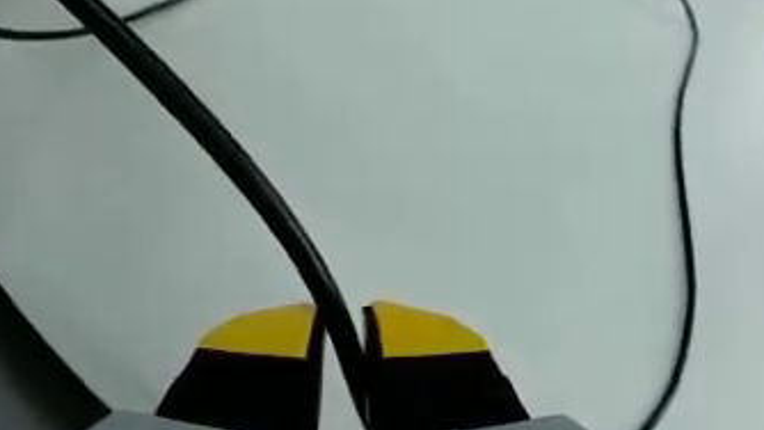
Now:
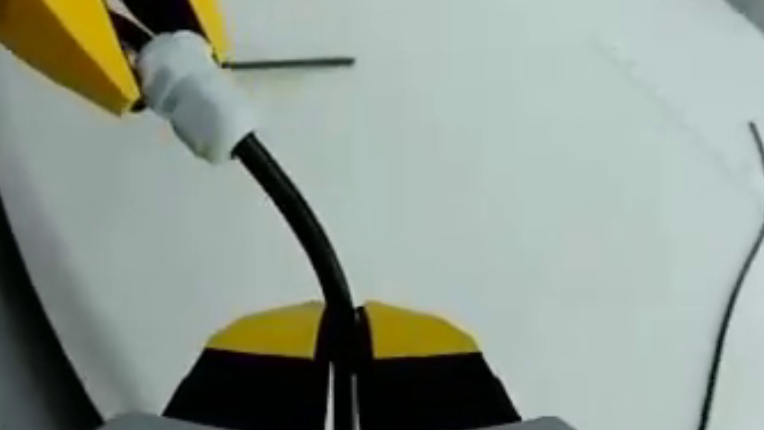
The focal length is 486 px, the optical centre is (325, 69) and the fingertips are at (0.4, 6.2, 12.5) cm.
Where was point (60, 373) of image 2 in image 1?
[40, 360]
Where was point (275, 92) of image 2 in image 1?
[158, 26]
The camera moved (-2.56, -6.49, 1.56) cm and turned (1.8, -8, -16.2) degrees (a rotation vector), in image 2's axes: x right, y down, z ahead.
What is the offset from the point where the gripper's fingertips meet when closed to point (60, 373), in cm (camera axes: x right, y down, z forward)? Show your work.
Same point in image 1: (40, 360)
Lens distortion: too large to triangulate
Depth by eye ≈ 19.5 cm
Right of the camera ≈ -14.3 cm
Down from the camera ≈ 16.5 cm
Offset = (right, down, depth) - fingertips = (-14.3, 16.5, 19.5) - (0.4, 6.2, 12.5) = (-14.7, 10.3, 7.0) cm
Between the fingers? no
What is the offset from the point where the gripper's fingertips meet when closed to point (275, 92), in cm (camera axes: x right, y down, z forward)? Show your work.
Same point in image 1: (158, 26)
Lens distortion: small
Corrected for the turn = (158, 26) rotated by (-1.8, 8, 16.2) degrees = (246, 9)
Shift in y = 9 - 92 = -83 px
Pixels from centre = 9 - 69 = -60 px
Depth = (focal length * move down - pixels from centre * move ahead) / shift = (486 * (-6.49) - (-60) * 1.56) / (-83) = (-3154.14 - (-93.6)) / (-83) = -3060.54 / (-83) = 36.9 cm
Right of the camera = (x - centre x) * depth / focal length = (275 - 325) * 36.9 / 486 = -3.8 cm
Down from the camera = (y - centre y) * depth / focal length = (92 - 69) * 36.9 / 486 = 1.7 cm
Offset = (right, down, depth) - fingertips = (-3.8, 1.7, 36.9) - (0.4, 6.2, 12.5) = (-4.2, -4.5, 24.4) cm
Between the fingers? no
